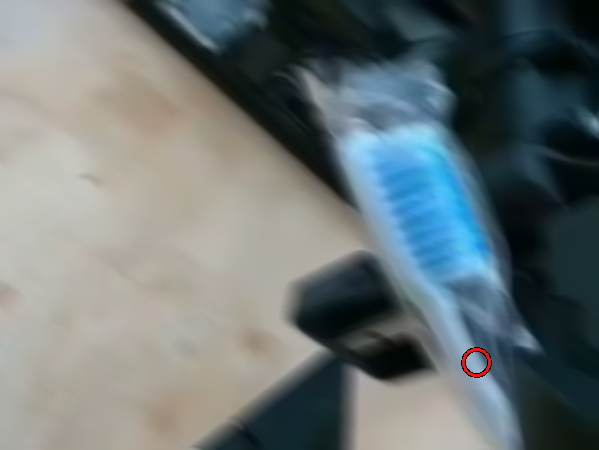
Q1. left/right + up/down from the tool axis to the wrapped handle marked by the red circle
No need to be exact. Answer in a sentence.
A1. Aligning the claw with the wrapped handle marked by the red circle in the tool frame takes 1cm to the right and 0cm up.

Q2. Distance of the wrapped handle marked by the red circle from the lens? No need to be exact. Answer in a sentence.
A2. The z-distance from the camera to the wrapped handle marked by the red circle is 11cm.

